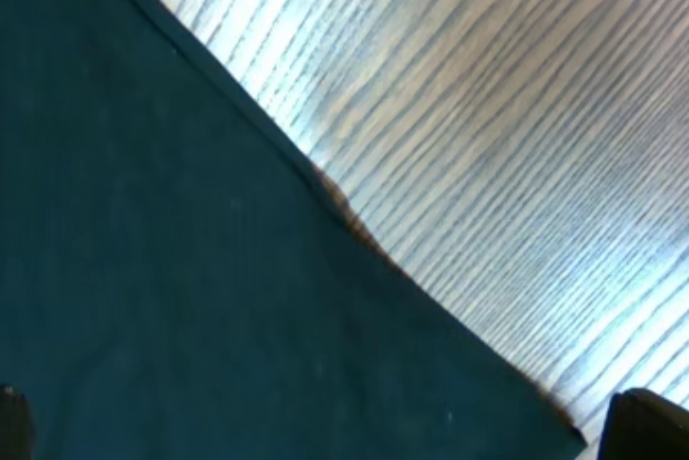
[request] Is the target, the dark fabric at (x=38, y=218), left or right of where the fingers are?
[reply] With respect to the fingers, the dark fabric is located on the left.
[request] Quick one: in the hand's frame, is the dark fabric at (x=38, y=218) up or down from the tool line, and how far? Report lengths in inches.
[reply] In the gripper's frame, the vertical correction needed to align with the dark fabric at (x=38, y=218) is 2.6 inches down.
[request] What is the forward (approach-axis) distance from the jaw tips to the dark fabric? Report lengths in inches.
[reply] Along where the gripper points, the separation between its tips and the dark fabric is 7.9 inches.
